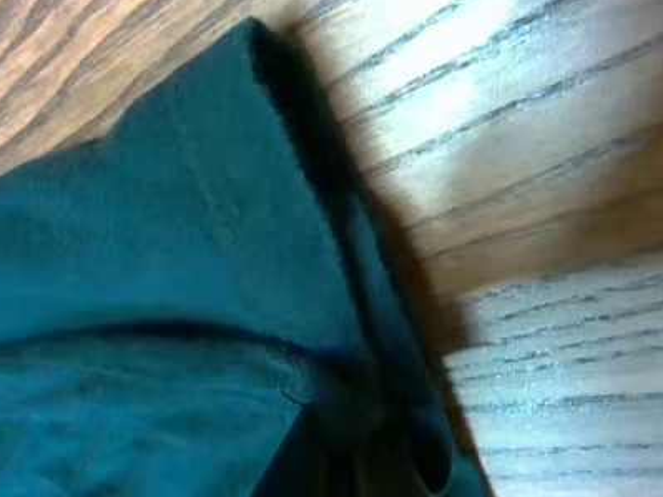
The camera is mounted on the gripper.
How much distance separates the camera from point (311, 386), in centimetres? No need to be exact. ~12 centimetres
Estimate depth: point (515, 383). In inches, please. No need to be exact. ~4 inches
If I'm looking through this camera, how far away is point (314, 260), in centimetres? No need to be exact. ~11 centimetres
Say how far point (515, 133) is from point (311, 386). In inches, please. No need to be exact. ~3 inches
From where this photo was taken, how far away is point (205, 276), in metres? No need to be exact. ~0.13 metres
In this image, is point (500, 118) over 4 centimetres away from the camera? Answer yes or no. yes
